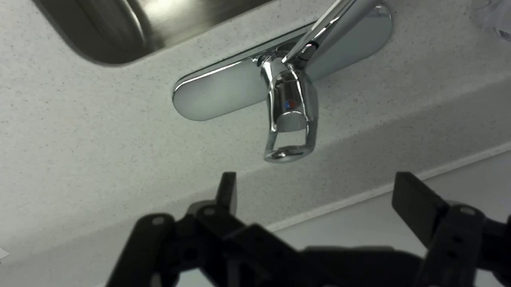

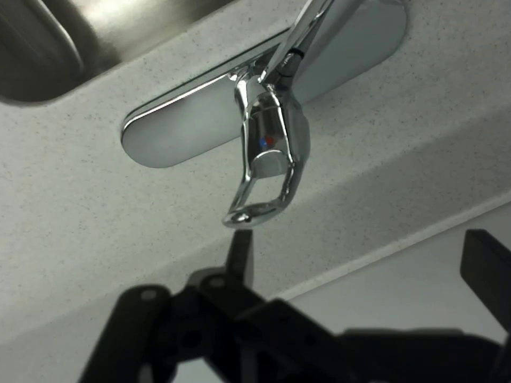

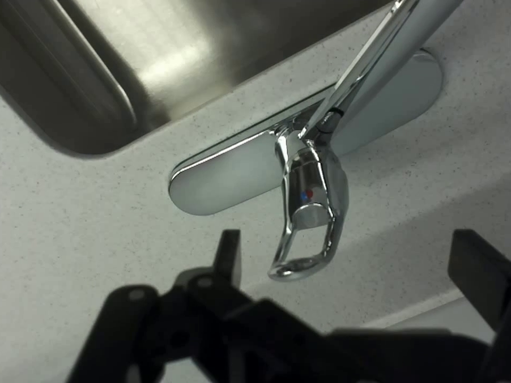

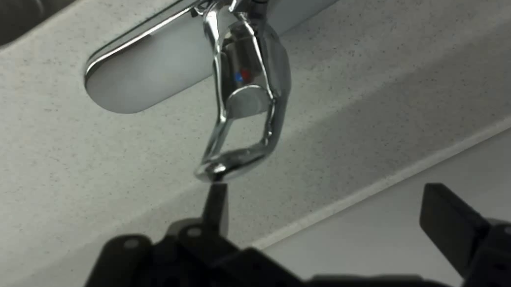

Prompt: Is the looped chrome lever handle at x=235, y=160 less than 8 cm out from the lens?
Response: No

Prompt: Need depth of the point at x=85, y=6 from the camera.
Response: 25.3 cm

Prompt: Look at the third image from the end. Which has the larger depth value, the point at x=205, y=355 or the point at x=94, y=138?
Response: The point at x=94, y=138

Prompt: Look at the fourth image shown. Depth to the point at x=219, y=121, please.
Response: 19.0 cm

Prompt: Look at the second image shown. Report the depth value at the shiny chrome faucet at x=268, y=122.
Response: 25.4 cm

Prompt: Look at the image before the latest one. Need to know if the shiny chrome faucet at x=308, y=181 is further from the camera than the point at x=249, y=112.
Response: No

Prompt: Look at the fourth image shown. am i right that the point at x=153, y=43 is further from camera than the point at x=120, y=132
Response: No

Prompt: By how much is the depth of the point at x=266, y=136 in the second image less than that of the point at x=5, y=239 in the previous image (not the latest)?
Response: 13.4 cm

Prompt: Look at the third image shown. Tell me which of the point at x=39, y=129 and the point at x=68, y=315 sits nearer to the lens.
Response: The point at x=39, y=129

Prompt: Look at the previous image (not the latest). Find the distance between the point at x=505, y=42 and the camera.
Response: 31.1 cm

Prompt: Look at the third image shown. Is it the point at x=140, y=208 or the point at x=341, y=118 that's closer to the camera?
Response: The point at x=341, y=118

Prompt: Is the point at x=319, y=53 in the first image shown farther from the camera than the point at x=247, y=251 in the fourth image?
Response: Yes

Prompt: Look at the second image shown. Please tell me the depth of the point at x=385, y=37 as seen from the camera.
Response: 30.7 cm

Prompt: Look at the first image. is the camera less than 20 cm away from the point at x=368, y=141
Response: No

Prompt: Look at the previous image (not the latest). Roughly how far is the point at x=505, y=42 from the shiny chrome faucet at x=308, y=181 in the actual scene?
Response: 20.8 cm

